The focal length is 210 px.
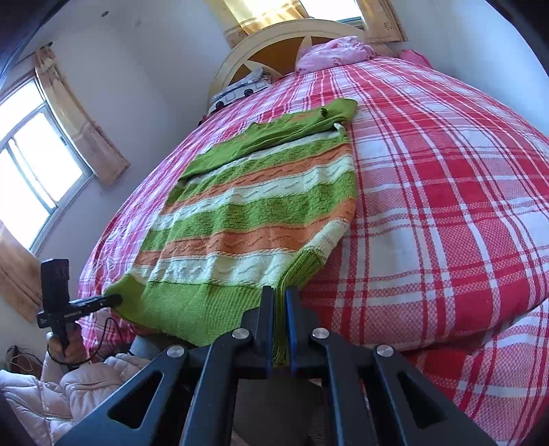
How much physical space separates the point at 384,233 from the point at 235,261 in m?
0.156

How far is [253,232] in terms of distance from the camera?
0.792ft

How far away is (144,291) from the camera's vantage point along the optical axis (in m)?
0.267

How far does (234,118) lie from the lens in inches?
34.88

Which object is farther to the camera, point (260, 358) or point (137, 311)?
point (137, 311)

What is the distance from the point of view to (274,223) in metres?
0.234

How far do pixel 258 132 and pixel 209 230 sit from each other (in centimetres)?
28.9

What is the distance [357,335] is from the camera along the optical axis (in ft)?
0.435

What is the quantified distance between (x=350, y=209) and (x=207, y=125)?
1.266 metres

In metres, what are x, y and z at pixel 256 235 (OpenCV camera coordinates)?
(-0.022, -0.001, 0.235)

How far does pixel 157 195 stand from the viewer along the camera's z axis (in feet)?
1.914

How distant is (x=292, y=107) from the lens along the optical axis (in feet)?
1.875

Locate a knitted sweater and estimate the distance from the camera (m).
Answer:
(257, 206), 0.265 m

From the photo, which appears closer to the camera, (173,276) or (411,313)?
(411,313)

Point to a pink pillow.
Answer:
[333, 51]

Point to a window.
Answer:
(34, 165)

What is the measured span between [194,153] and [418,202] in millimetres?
742

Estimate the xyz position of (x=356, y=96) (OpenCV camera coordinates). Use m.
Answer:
(0.214, -0.374, 0.444)

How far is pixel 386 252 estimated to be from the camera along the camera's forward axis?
15.8 centimetres

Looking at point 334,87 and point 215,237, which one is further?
point 334,87
